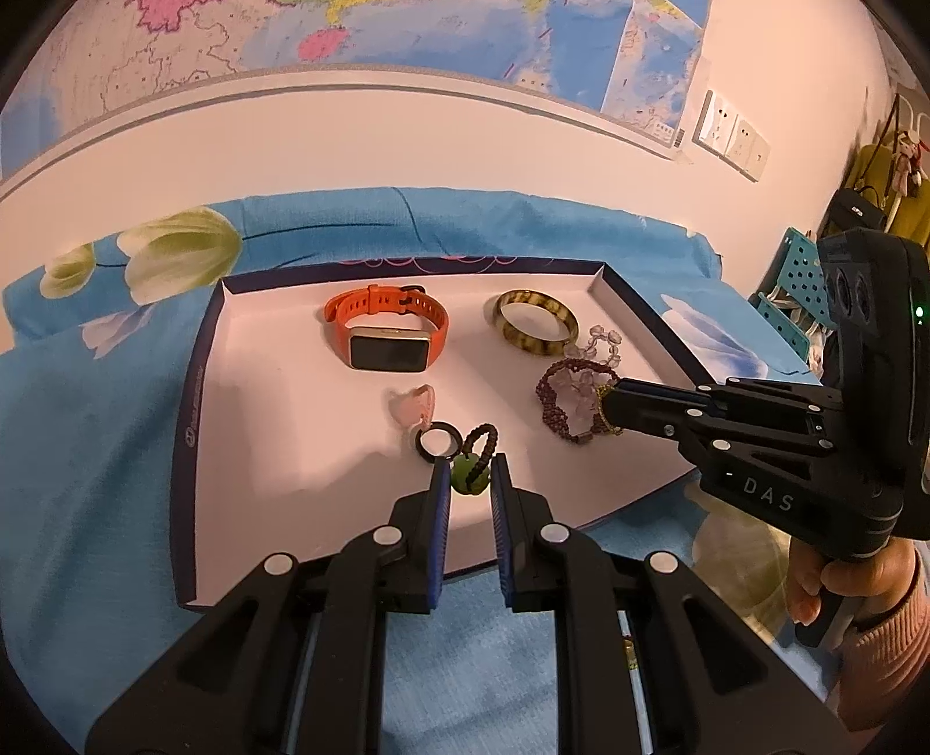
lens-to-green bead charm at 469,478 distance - 124mm.
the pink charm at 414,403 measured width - 23mm.
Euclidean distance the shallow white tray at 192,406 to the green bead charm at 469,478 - 125mm.
